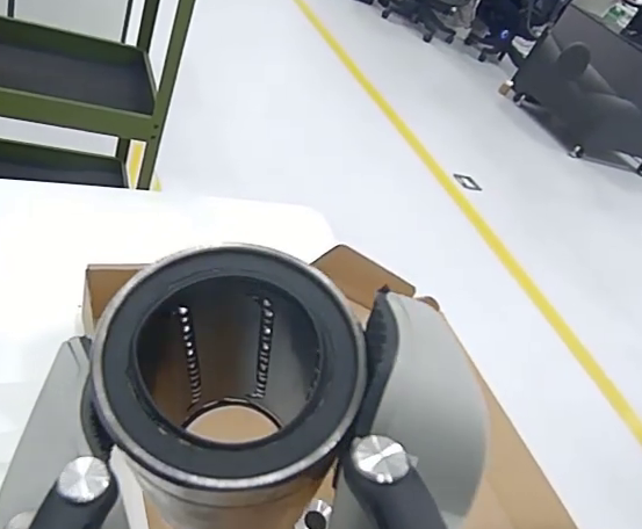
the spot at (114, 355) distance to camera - 10.3 cm
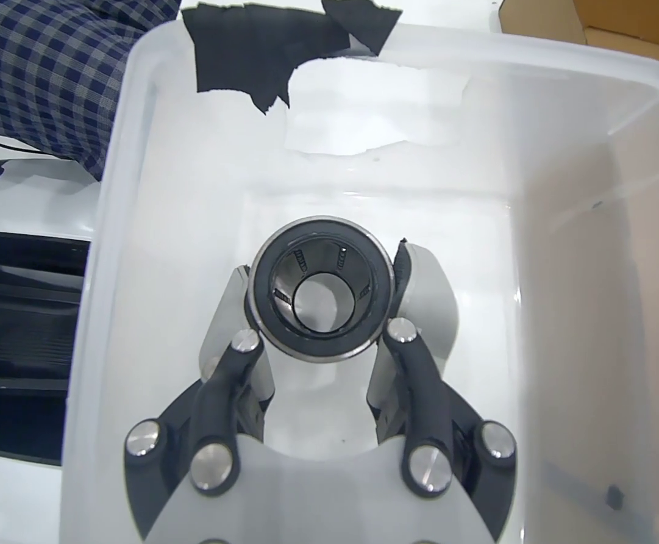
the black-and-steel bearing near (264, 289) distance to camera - 10.7 cm
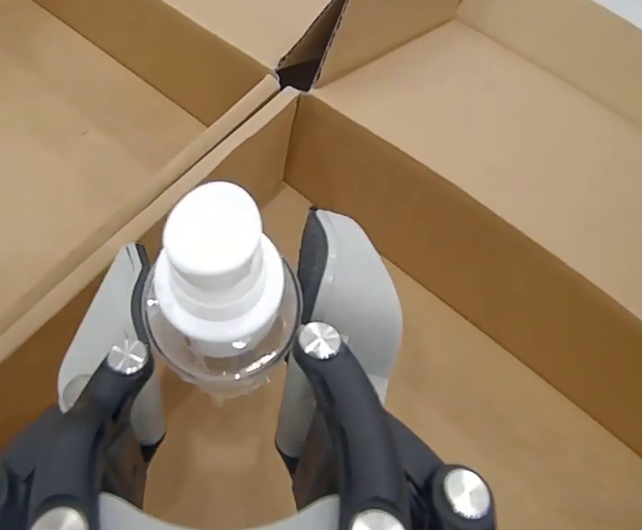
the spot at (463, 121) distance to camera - 21.9 cm
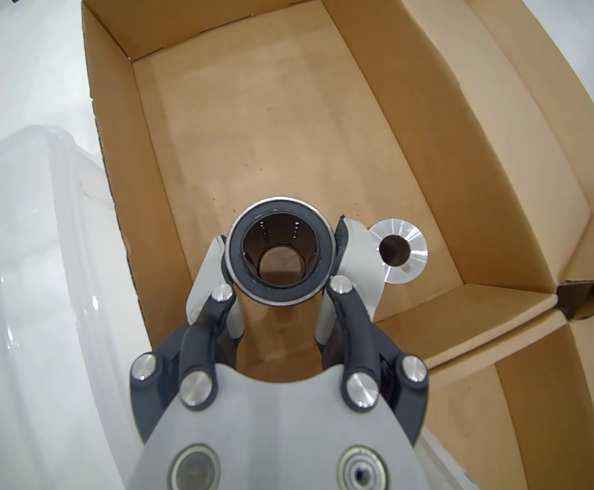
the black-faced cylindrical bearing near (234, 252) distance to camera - 10.6 cm
